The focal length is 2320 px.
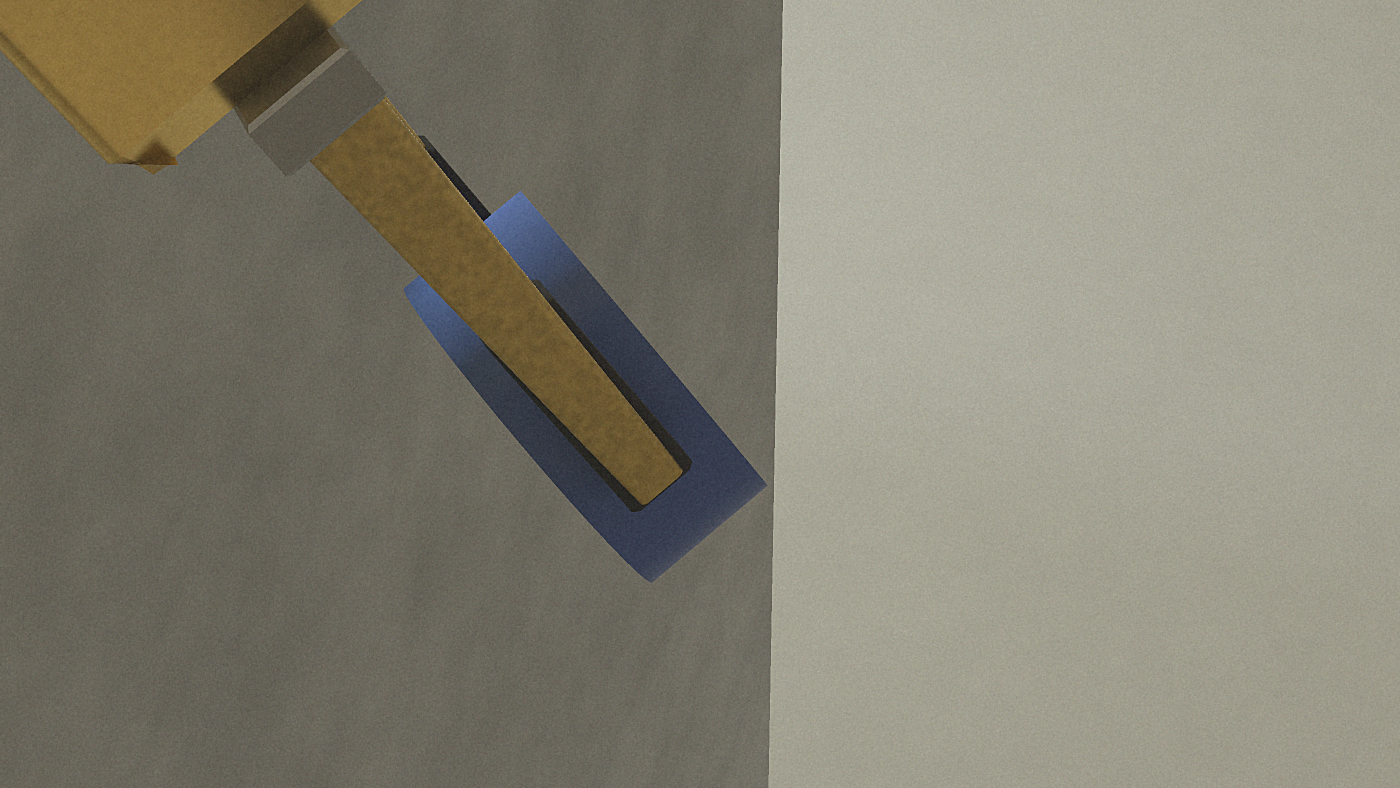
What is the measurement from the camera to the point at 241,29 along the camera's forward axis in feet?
0.649

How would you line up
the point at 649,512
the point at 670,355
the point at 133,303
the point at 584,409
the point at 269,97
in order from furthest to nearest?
the point at 670,355 > the point at 133,303 > the point at 649,512 > the point at 584,409 > the point at 269,97

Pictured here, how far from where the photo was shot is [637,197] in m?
0.777

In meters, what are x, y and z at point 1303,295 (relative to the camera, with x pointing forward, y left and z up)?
(1.826, -0.474, 0.077)

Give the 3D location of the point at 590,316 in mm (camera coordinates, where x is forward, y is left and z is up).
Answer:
(270, 13, 9)

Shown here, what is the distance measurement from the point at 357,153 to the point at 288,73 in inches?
1.01

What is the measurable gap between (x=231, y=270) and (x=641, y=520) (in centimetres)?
28.0

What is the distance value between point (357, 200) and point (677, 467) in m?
0.054

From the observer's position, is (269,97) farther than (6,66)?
No

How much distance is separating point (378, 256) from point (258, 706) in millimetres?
121

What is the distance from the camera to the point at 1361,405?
172.9 centimetres

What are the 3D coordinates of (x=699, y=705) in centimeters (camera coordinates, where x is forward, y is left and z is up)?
(101.5, 0.0, -13.6)

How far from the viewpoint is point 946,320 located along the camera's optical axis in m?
1.807

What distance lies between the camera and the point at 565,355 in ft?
0.820

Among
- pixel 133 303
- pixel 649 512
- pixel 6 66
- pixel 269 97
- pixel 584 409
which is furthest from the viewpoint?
pixel 133 303

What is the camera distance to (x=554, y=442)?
27.0cm

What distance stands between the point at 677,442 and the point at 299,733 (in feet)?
1.262

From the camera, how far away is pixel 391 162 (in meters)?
0.230

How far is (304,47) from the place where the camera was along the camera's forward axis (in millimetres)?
204

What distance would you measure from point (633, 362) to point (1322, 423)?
1518mm

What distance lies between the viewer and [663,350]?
844mm

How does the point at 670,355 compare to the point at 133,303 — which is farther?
the point at 670,355
